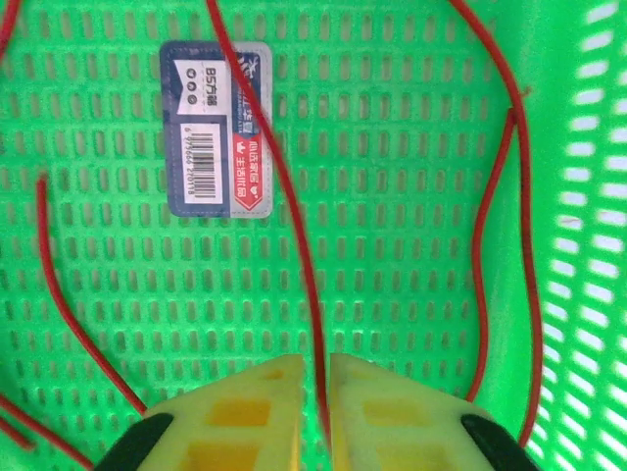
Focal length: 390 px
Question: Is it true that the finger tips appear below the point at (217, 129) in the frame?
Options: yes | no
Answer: yes

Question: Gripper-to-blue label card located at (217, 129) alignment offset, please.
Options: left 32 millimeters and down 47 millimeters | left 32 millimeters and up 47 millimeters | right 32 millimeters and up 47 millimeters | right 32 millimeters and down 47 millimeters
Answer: left 32 millimeters and up 47 millimeters

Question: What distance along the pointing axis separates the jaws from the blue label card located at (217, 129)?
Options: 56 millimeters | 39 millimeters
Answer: 56 millimeters

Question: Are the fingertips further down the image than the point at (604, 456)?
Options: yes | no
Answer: no

